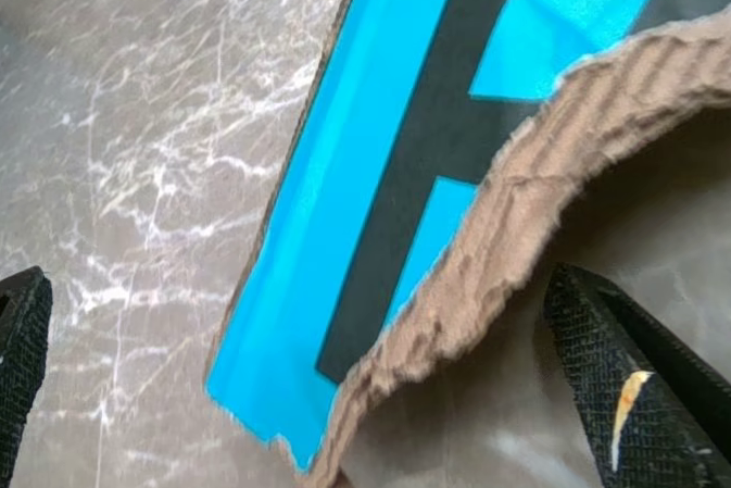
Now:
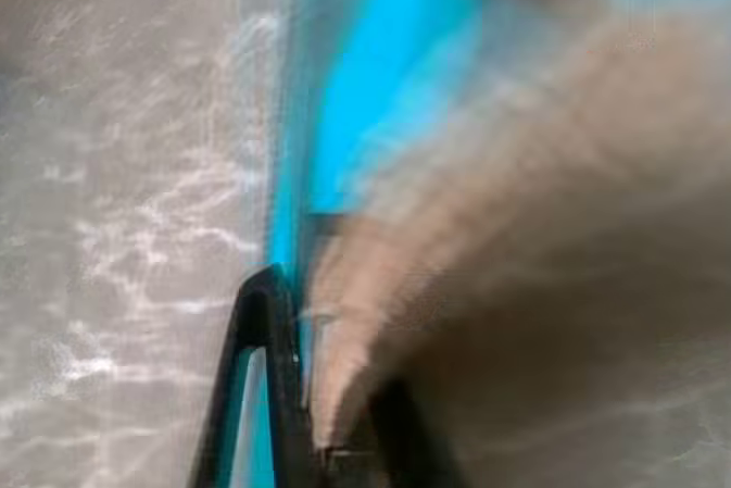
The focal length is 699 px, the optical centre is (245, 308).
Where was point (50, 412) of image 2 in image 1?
[64, 342]
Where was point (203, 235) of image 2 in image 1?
[213, 164]
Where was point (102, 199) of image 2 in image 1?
[114, 140]
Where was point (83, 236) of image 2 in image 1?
[95, 176]
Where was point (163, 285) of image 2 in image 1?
[175, 214]
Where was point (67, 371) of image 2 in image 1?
[80, 302]
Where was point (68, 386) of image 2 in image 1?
[82, 316]
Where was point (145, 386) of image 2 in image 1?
[156, 308]
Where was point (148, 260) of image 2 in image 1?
[159, 192]
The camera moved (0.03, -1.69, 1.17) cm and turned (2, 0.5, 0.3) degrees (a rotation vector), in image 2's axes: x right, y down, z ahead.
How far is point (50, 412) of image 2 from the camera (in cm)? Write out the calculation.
Match in image 1: (64, 342)
Lens distortion: small
With the camera's turn undone = (64, 342) rotated by (-2, -0.5, -0.3) degrees = (57, 368)
Parallax in y = 368 − 412 = -44 px
Pixels from centre = 368 − 308 = 60 px
Depth = (focal length × move down − pixels from centre × move ahead) / parallax = (699 × (-1.69) − 60 × 1.17) / (-44) = (-1181.31 − 70.2) / (-44) = -1251.51 / (-44) = 28.4 cm
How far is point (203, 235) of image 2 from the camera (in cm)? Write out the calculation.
Match in image 1: (213, 164)
Lens distortion: small
With the camera's turn undone = (213, 164) rotated by (-2, -0.5, -0.3) degrees = (206, 189)
Parallax in y = 189 − 235 = -46 px
Pixels from centre = 189 − 308 = -119 px
Depth = (focal length × move down − pixels from centre × move ahead) / parallax = (699 × (-1.69) − (-119) × 1.17) / (-46) = (-1181.31 − (-139.23)) / (-46) = -1042.08 / (-46) = 22.7 cm
